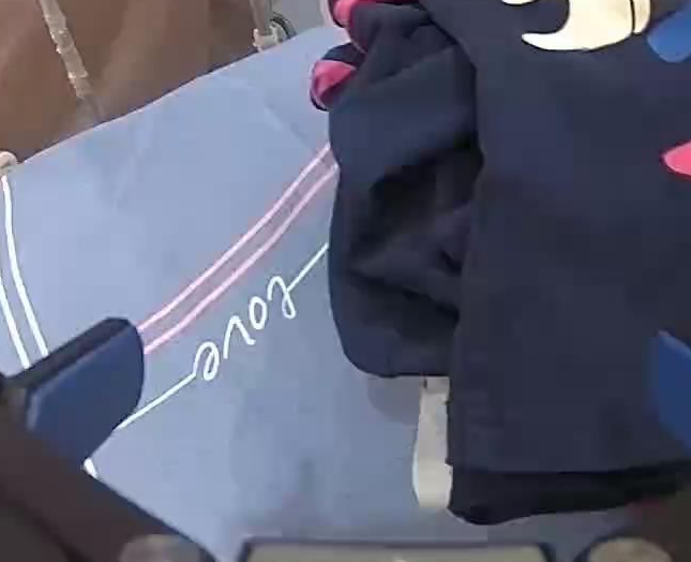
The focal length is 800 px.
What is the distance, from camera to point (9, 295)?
0.535 metres

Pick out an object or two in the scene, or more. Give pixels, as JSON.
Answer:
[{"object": "navy garment", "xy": [601, 144]}]

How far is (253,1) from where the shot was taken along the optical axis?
62.70 inches

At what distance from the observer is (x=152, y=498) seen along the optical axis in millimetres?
425

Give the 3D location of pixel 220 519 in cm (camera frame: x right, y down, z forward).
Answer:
(-6.7, 12.8, 40.8)

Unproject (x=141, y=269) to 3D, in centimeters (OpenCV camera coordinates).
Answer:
(-13.2, -0.5, 50.8)

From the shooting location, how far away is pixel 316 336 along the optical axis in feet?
1.452

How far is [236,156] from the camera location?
0.531m

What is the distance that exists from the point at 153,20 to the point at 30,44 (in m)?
0.259

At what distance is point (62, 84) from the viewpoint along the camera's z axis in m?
1.266

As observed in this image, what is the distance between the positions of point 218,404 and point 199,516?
0.066 m

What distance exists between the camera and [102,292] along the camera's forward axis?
510 millimetres

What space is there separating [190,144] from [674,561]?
0.518 m

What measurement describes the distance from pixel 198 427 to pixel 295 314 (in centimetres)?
8.5

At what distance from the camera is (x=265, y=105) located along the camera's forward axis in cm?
55.8
